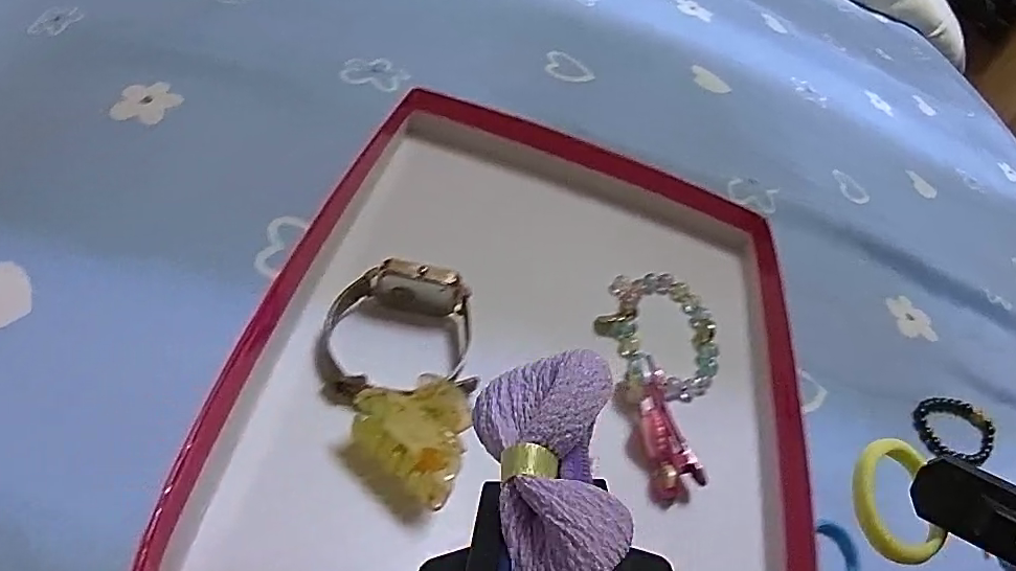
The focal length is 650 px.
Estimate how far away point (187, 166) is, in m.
0.275
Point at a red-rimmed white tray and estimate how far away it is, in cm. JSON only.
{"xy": [268, 548], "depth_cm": 18.4}
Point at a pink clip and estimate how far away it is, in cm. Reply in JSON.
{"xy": [669, 454], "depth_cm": 24.3}
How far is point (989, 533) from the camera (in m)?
0.139
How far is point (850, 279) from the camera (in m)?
0.391
